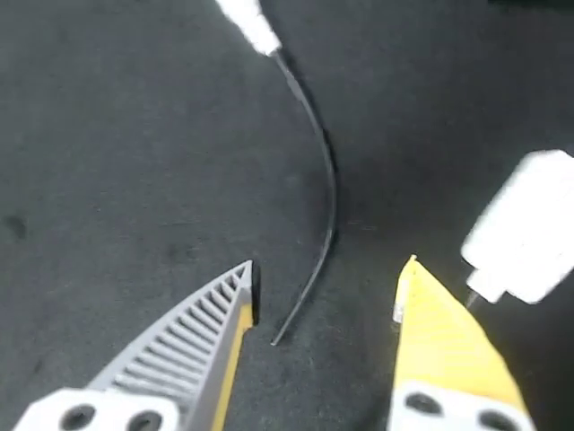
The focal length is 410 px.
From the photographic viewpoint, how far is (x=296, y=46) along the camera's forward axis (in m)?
0.165

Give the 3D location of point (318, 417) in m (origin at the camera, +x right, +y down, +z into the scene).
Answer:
(0.018, 0.086, 0.171)

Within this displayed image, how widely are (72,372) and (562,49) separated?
0.795 feet

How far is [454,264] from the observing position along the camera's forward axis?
0.164 meters

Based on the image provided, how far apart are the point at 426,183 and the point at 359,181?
0.027m

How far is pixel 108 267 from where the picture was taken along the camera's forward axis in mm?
176

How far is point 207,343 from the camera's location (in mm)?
93

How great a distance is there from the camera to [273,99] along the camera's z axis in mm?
167

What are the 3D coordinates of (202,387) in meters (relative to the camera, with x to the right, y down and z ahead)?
(-0.015, 0.035, 0.081)

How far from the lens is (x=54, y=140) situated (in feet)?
0.576

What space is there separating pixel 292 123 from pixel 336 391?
0.112 meters

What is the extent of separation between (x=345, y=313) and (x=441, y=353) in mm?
82

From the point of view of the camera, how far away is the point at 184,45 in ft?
0.552

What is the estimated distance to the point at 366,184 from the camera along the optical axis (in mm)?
166

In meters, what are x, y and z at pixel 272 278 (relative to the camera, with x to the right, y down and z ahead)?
(-0.002, 0.028, 0.170)

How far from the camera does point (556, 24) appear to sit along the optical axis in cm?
15.7

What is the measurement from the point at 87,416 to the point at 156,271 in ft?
0.339

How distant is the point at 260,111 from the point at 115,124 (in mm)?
62
